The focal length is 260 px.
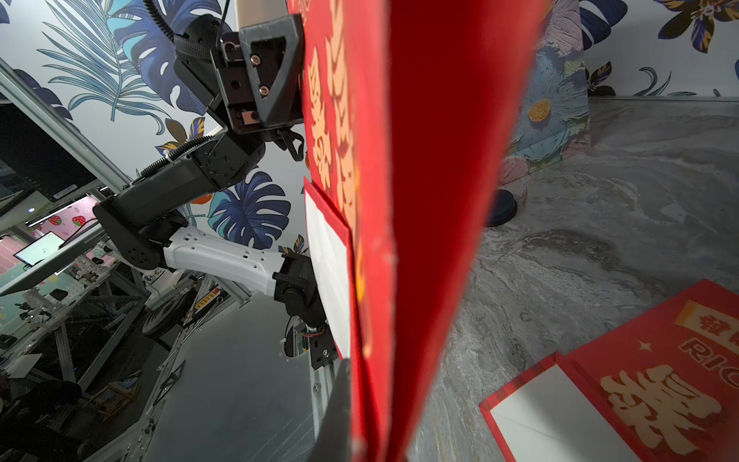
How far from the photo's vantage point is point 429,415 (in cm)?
32.7

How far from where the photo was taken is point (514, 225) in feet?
1.546

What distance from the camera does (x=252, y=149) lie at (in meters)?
0.317

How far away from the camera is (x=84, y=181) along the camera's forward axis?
688mm

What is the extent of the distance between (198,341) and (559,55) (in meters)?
1.054

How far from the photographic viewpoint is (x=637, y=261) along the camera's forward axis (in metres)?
0.328

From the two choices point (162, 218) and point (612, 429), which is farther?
point (162, 218)

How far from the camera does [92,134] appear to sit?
56.9 centimetres

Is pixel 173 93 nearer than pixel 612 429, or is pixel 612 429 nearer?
pixel 612 429

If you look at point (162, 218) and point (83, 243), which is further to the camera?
point (83, 243)

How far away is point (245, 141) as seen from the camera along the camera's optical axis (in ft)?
1.032

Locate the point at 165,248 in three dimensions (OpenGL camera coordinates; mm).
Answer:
(-313, -33, -419)

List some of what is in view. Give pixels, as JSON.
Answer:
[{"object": "bag", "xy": [431, 160]}]

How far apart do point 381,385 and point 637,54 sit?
814 mm

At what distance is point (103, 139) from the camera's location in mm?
578

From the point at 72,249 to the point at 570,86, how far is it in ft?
3.882

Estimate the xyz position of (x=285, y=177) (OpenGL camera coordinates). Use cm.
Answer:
(-20.3, 12.7, -72.2)

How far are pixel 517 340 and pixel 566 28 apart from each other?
17.75 inches
